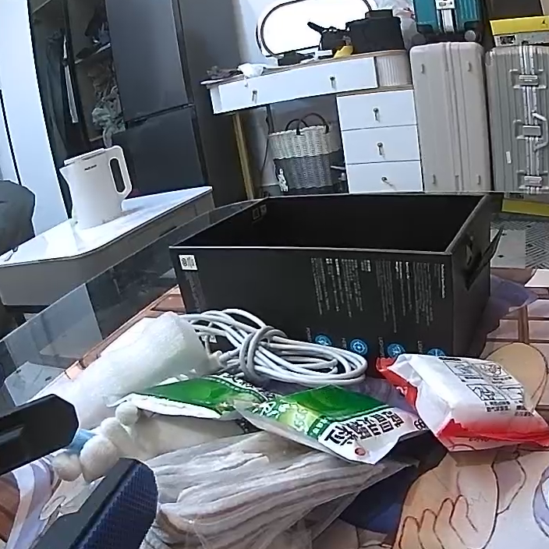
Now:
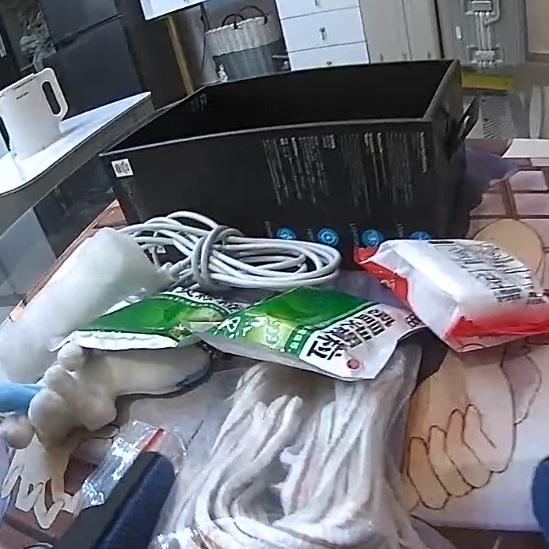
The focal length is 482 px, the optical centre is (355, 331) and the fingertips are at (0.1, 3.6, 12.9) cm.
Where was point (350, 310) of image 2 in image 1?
[368, 410]
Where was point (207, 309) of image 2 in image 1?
[248, 394]
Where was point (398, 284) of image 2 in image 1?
[409, 391]
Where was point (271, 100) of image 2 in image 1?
[321, 219]
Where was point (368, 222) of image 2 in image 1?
[393, 337]
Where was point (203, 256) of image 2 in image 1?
[250, 350]
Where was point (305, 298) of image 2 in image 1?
[331, 395]
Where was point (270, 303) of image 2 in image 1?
[301, 395]
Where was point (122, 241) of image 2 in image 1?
[183, 326]
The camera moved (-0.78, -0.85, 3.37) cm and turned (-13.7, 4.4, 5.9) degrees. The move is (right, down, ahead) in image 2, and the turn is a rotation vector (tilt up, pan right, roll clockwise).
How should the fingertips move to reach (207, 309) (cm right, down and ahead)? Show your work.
Match in image 1: (248, 394)
Lens distortion: too large to triangulate
Estimated depth ~ 18.6 cm
Right of the camera ~ -5.9 cm
Down from the camera ~ -0.8 cm
From the fingertips = (right, down, depth) - fingertips = (-5.9, -0.8, 18.6) - (0.1, 3.6, 12.9) = (-6.0, -4.4, 5.7) cm
Is that point where the fingertips would close? no
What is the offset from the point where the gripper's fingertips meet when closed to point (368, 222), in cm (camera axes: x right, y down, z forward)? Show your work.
Match in image 1: (393, 337)
Lens distortion: small
Without the rotation = (393, 337) rotated by (13.7, -4.4, -5.9) degrees = (351, 218)
Disparity in x = 351 - 368 = -17 px
Pixels from centre = 351 - 355 = -4 px
Depth = (focal length * move right - pixels from centre * move ahead) / disparity = (482 * (-0.78) - (-4) * 3.37) / (-17) = (-375.96 - (-13.48)) / (-17) = -362.48 / (-17) = 21.3 cm
Right of the camera = (x - centre x) * depth / focal length = (368 - 355) * 21.3 / 482 = 0.6 cm
Down from the camera = (y - centre y) * depth / focal length = (222 - 331) * 21.3 / 482 = -4.8 cm
From the fingertips = (right, down, depth) - fingertips = (0.6, -4.8, 21.3) - (0.1, 3.6, 12.9) = (0.5, -8.4, 8.4) cm
Is that point where the fingertips would close? no
